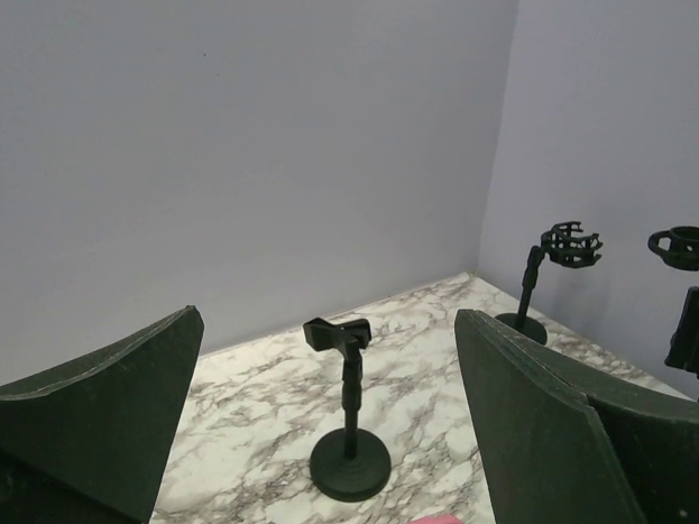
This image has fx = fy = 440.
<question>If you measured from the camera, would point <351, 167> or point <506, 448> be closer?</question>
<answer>point <506, 448></answer>
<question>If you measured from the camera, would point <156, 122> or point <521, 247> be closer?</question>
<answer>point <156, 122></answer>
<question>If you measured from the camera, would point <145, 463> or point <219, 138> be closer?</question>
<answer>point <145, 463></answer>
